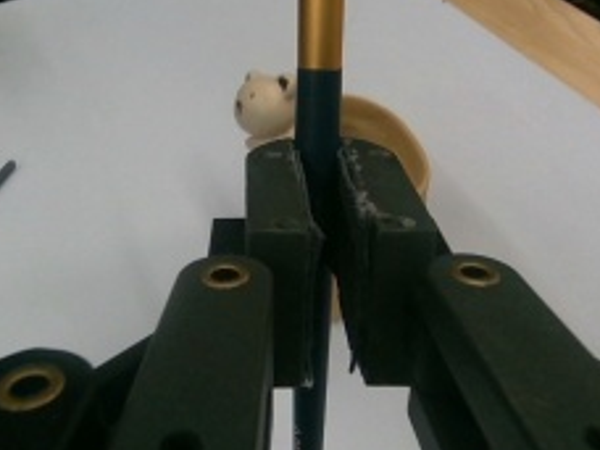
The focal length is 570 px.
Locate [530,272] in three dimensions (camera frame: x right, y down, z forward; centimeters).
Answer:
(11.3, 2.3, 28.4)

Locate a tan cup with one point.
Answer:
(385,138)

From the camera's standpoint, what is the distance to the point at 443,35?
16.13 inches

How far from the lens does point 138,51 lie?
417mm

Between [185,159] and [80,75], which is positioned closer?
[185,159]

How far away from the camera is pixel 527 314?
66 millimetres

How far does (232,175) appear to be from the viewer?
334mm

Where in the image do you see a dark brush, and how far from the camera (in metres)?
(319, 40), 0.084 metres

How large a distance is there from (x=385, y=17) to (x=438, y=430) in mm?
402

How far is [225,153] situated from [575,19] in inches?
11.82

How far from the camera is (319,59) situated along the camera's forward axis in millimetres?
85

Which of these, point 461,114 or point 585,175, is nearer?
point 585,175

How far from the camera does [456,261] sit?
7.5 cm

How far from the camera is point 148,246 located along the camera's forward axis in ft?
0.996

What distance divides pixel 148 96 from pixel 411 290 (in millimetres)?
341

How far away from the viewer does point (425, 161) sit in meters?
0.228

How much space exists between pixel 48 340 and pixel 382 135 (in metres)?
0.184

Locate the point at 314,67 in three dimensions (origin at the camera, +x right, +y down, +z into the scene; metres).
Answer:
(0.002, -0.024, 0.085)

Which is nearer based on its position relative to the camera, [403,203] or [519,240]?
[403,203]
